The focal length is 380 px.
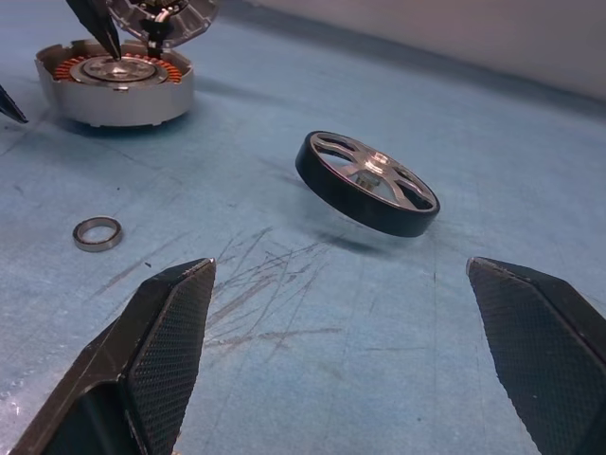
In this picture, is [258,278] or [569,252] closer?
[258,278]

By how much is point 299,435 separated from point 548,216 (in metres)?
0.257

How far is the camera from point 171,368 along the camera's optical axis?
74mm

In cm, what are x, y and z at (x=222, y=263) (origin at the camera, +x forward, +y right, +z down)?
(18.0, -3.6, 1.7)

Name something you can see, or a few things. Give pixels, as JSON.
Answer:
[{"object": "small ring", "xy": [98, 234]}]

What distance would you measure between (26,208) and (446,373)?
0.213 m

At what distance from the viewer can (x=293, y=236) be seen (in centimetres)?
20.3

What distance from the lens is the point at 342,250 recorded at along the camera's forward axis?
20.2 cm

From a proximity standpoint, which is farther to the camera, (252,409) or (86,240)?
(86,240)

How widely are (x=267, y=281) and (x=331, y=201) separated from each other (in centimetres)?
5.1

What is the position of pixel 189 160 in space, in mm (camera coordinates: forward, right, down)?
(238, -70, -43)

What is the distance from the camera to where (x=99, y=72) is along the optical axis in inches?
9.41

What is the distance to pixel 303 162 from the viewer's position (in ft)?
0.662

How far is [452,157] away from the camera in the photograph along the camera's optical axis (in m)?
0.320

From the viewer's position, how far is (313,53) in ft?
1.507

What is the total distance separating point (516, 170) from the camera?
0.329 m

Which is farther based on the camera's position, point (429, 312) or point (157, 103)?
point (157, 103)

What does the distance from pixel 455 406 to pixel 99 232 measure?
17.8 centimetres
